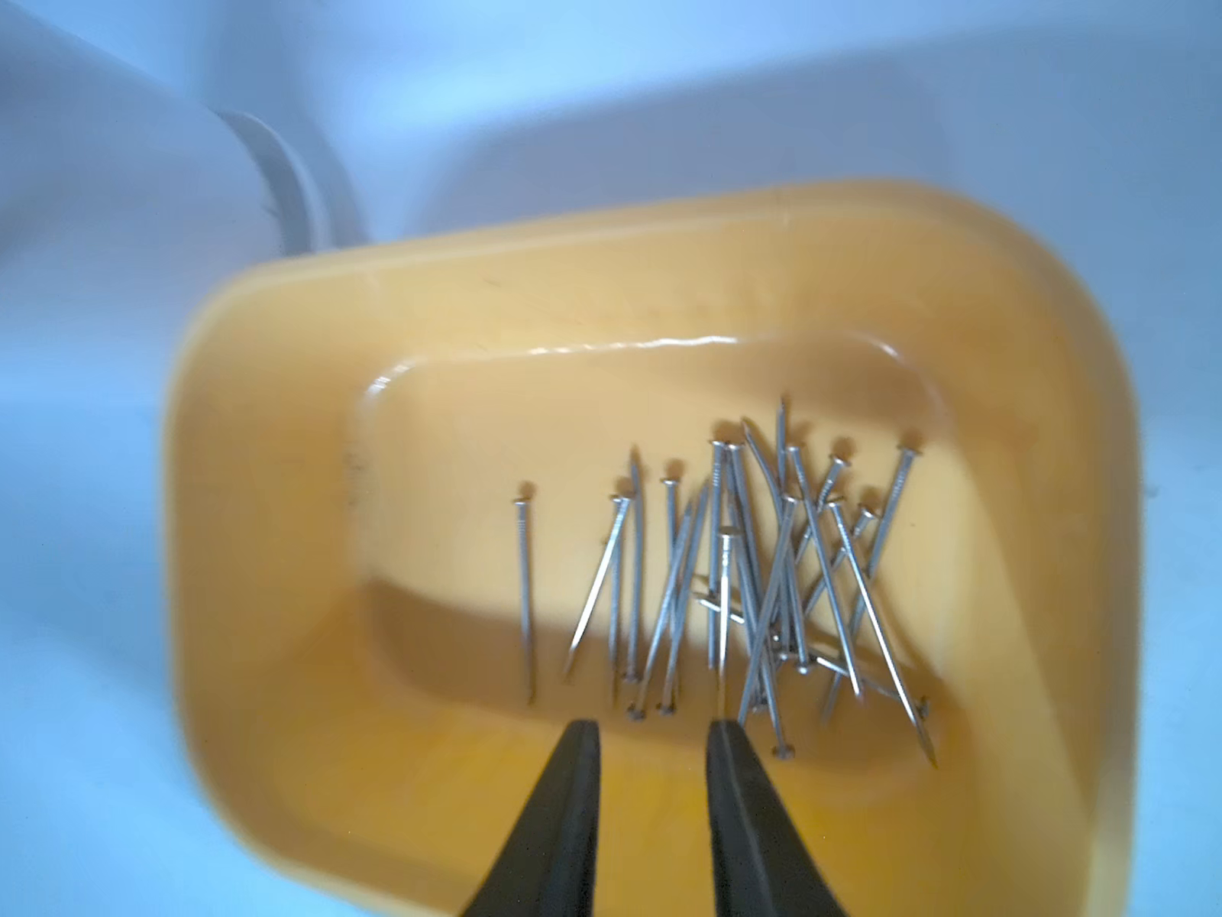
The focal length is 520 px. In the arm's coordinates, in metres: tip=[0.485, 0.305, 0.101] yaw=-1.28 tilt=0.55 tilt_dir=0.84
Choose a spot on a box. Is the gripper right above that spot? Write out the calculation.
Box: at (272, 556)
Spot straight below the gripper: (723, 618)
Offset right in the image ~ -0.152 m
Offset up in the image ~ 0.015 m
Image right, in the arm's axes = (cos(yaw), sin(yaw)) = (cos(-1.28), sin(-1.28)) = (0.287, -0.958)
Image up, in the arm's axes = (-sin(yaw), cos(yaw)) = (0.958, 0.287)
Move = offset right * image right + offset up * image up = -0.152 * (0.287, -0.958) + 0.015 * (0.958, 0.287) = (-0.029, 0.150) m
New position = tip + move = (0.485, 0.305) + (-0.029, 0.150) = (0.456, 0.455) m
Distance to move = sqrt((-0.029)**2 + 0.150**2) = 0.153 m
Lined up (within 0.02 m)? 0.153 >= 0.02, so no
